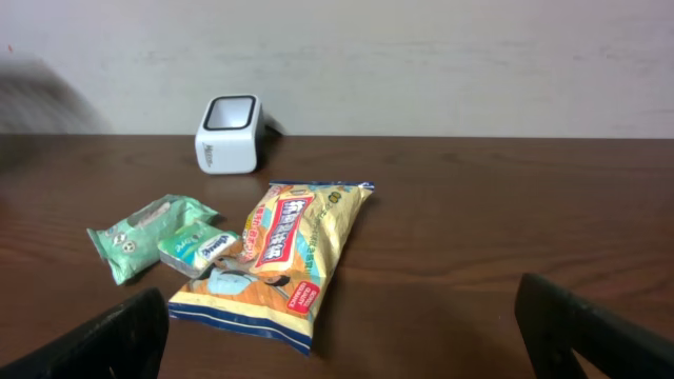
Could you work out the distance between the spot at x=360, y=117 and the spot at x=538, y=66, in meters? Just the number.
0.275
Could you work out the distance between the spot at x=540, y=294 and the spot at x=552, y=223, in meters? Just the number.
0.341
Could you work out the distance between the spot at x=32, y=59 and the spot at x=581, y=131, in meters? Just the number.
0.950
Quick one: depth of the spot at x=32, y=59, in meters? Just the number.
0.607
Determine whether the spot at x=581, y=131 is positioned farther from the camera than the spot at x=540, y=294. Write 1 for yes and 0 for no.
1
